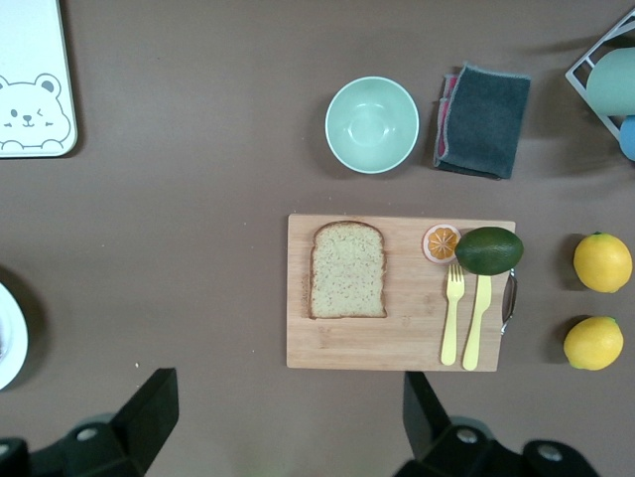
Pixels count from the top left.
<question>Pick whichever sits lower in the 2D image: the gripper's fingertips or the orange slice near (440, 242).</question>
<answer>The gripper's fingertips.</answer>
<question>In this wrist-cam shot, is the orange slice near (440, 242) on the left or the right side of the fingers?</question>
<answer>Right.</answer>
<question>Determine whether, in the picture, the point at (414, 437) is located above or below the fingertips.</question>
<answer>Below.</answer>
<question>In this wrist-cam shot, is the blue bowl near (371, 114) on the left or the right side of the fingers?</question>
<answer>Right.</answer>
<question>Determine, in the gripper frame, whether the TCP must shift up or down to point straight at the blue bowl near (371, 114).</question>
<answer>Up.</answer>
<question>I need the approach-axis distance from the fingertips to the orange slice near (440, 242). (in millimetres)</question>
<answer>~391 millimetres.</answer>
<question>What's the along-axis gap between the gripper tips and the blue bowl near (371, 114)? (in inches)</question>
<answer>~15.1 inches.</answer>
